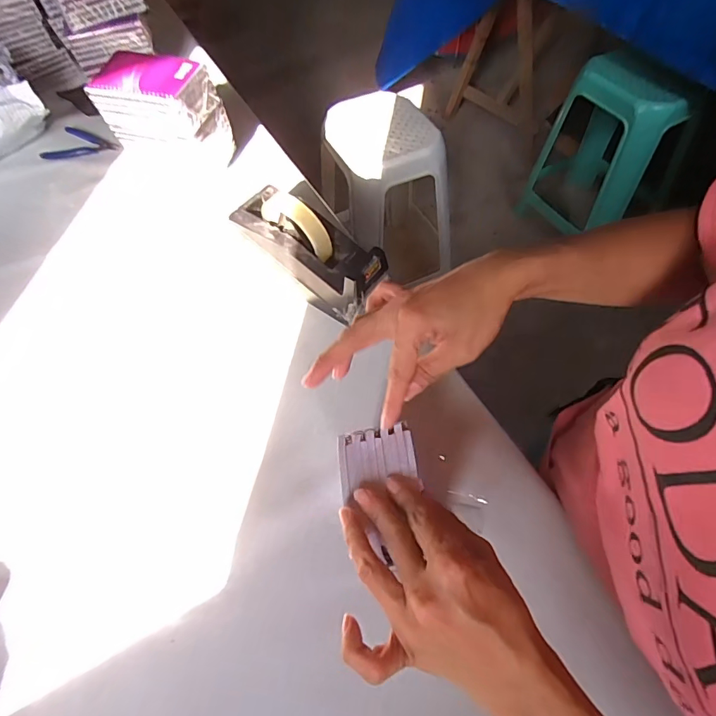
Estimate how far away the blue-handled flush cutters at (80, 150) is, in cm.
77.1
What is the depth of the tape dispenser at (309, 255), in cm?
54.2
